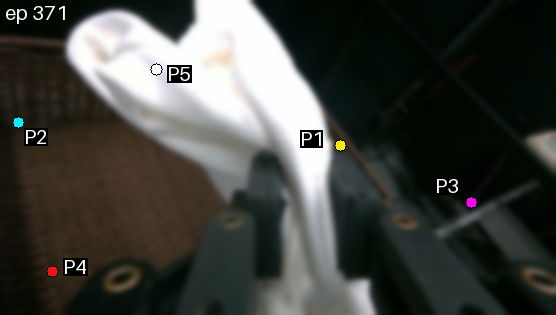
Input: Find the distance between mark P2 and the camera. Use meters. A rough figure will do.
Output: Somewhere near 0.31 m.
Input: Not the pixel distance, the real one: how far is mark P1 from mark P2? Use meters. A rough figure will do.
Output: That's roughly 0.37 m.
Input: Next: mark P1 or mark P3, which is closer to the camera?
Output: Mark P1 sits closer.
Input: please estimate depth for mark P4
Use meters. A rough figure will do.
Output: Around 0.26 m.
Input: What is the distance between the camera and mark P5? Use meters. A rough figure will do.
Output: That's 0.09 m.
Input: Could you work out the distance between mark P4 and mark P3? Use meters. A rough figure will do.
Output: Estimated: 1.80 m.
